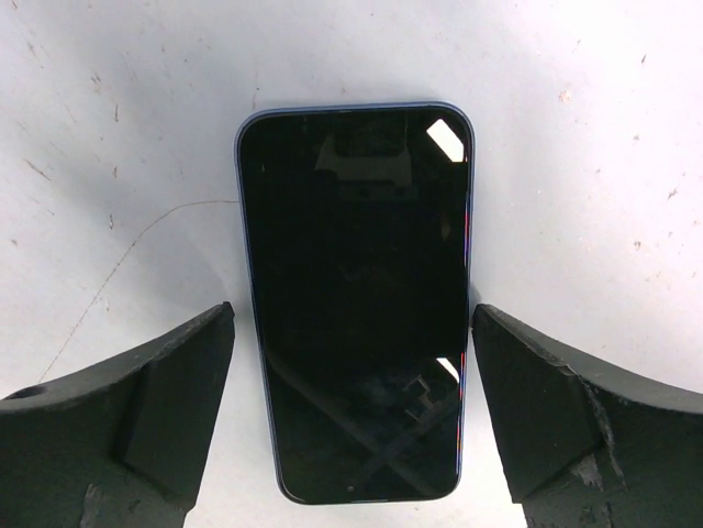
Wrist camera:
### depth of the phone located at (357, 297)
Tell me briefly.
144 millimetres or so.

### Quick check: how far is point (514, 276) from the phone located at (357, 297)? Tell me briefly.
54 millimetres

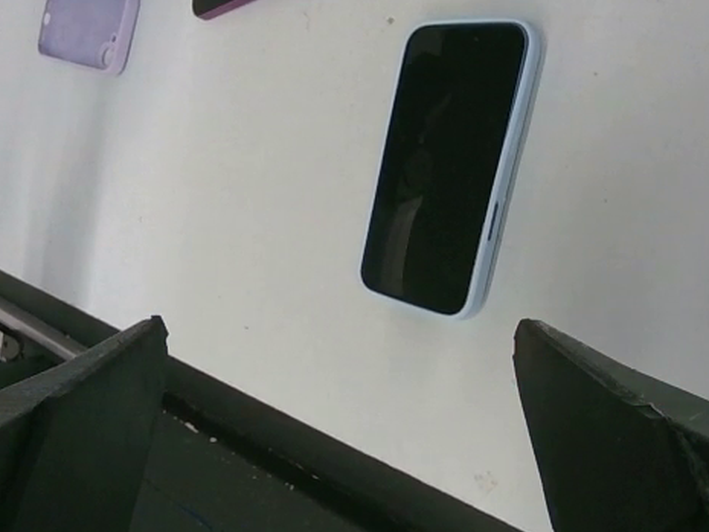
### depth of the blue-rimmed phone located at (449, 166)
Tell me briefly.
301 millimetres or so.

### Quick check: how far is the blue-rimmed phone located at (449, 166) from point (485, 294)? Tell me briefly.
67 millimetres

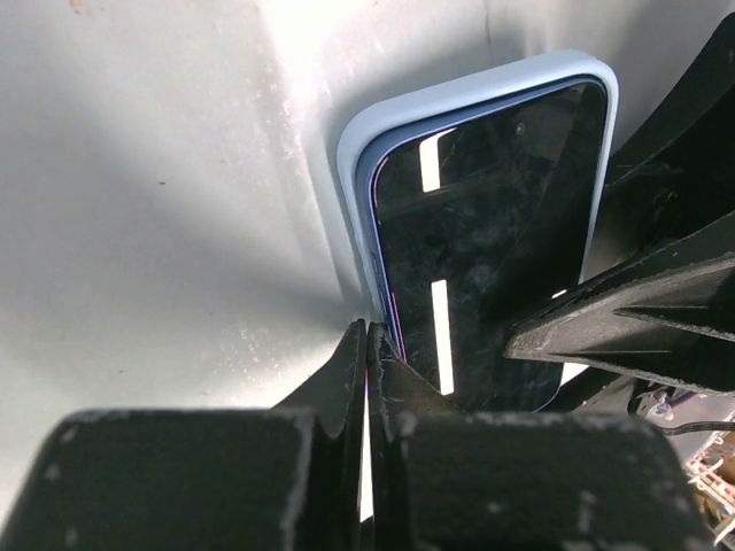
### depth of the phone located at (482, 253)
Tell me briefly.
132 millimetres or so.

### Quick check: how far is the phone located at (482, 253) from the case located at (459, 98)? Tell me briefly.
46 millimetres

